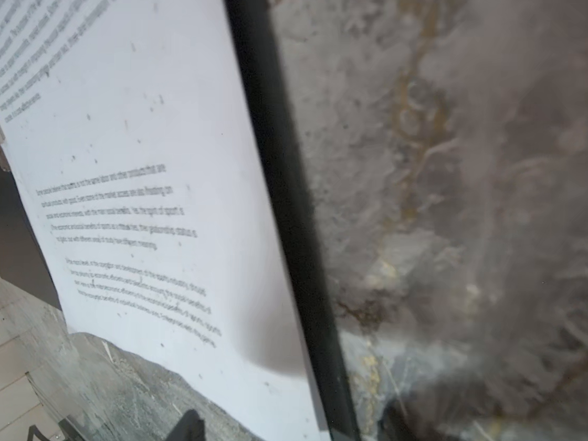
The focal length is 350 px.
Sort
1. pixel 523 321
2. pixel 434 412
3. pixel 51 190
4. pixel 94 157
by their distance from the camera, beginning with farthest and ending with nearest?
pixel 51 190 > pixel 94 157 > pixel 434 412 > pixel 523 321

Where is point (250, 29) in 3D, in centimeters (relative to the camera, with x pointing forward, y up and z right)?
(7.5, 3.7, -0.9)

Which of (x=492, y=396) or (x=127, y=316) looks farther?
(x=127, y=316)

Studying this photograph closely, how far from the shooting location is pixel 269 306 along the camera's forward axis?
0.10 meters

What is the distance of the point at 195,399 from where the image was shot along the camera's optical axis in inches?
6.84

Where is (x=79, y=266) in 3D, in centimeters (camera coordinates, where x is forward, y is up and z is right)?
(19.4, -2.4, -11.9)

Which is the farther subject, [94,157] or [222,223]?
[94,157]

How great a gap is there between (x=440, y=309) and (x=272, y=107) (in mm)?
54

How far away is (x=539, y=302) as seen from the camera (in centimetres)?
6.0

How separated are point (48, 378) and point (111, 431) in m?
0.23

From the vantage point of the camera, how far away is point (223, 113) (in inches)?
3.25

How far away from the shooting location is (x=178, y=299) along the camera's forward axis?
0.434 ft

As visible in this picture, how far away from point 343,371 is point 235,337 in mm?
41

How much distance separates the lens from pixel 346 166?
7.4 cm

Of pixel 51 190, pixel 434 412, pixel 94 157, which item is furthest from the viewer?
pixel 51 190

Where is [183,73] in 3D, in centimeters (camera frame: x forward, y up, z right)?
(8.3, 3.2, -2.6)

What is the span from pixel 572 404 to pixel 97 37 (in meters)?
0.14

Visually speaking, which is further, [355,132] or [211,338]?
[211,338]

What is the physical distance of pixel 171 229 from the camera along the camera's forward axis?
0.375 feet

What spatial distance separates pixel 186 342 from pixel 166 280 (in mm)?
30

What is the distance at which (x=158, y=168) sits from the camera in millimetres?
104

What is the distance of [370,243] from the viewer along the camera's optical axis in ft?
0.26
